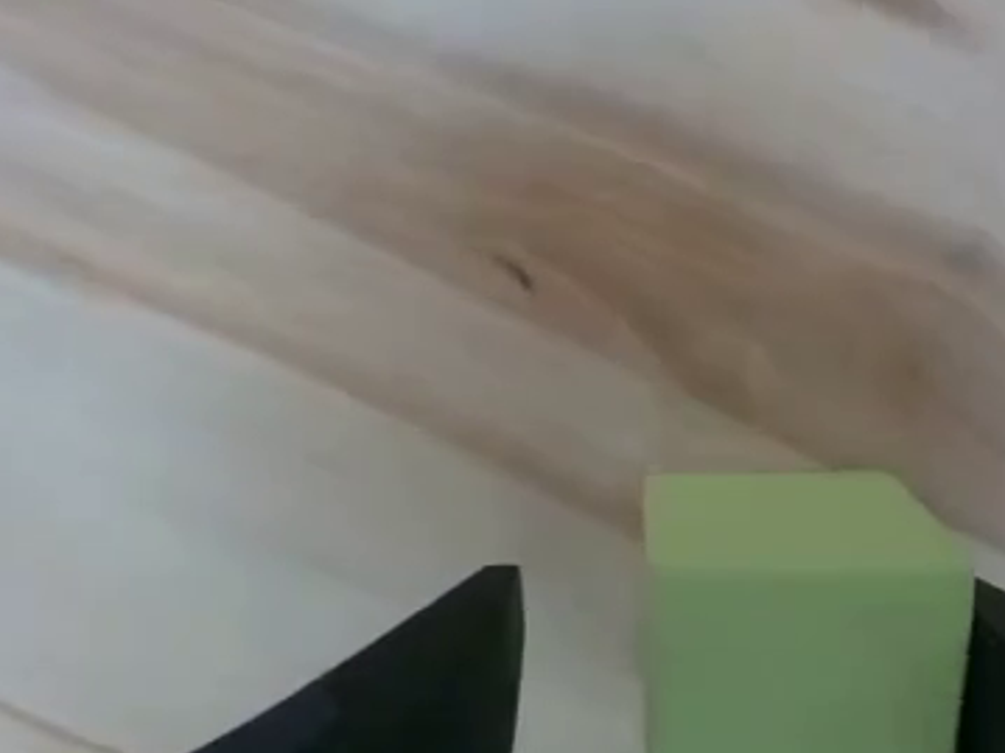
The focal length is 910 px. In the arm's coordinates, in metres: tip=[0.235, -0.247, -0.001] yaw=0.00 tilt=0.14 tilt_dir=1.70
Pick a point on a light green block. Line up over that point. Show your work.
Light green block: at (813, 572)
Going straight down, the gripper lands at: (717, 603)
Error right in the image ≈ 0.007 m
Error up in the image ≈ 0.014 m
Image right, in the arm's axes = (cos(yaw), sin(yaw)) = (cos(0.00), sin(0.00)) = (1.000, 0.000)
Image up, in the arm's axes = (-sin(yaw), cos(yaw)) = (0.000, 1.000)
Move = error right * image right + error up * image up = 0.007 * (1.000, 0.000) + 0.014 * (0.000, 1.000) = (0.007, 0.014) m
Target = tip + move = (0.235, -0.247) + (0.007, 0.014) = (0.242, -0.233) m
Distance to move = sqrt(0.007^2 + 0.014^2) = 0.016 m
Lined up already (within 0.02 m)? 0.016 < 0.02, so yes
